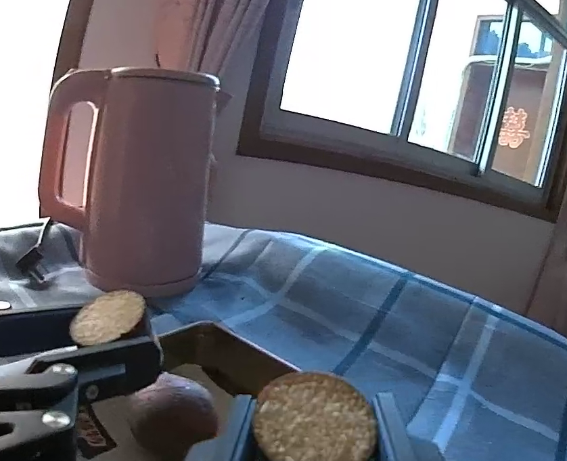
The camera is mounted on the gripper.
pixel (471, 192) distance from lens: 64.6 inches.
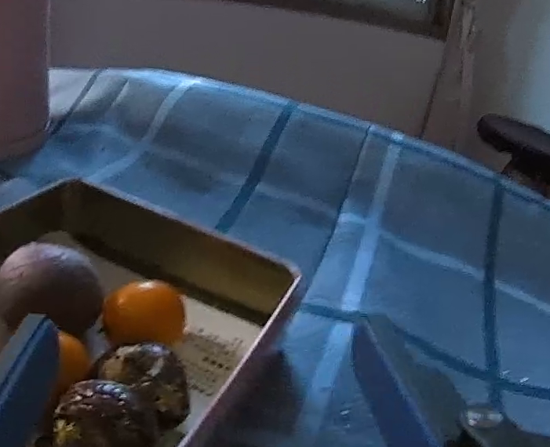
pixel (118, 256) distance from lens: 10.7 inches.
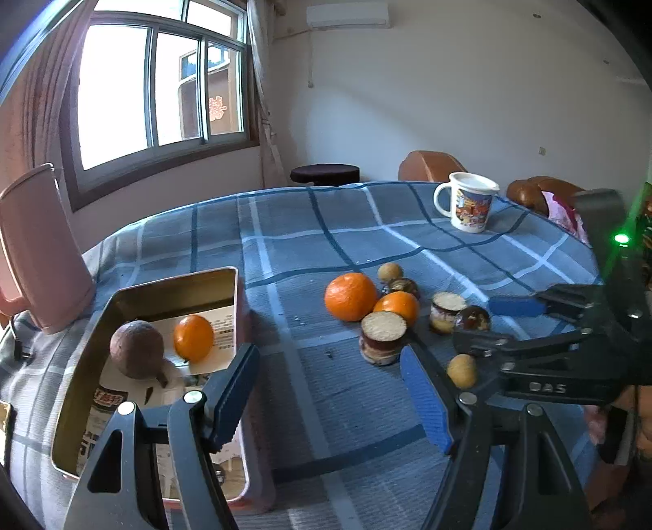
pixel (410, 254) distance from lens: 12.7 inches.
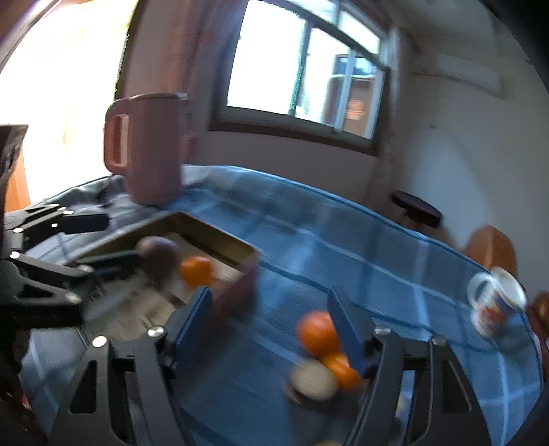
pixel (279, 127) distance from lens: 49.5 inches.
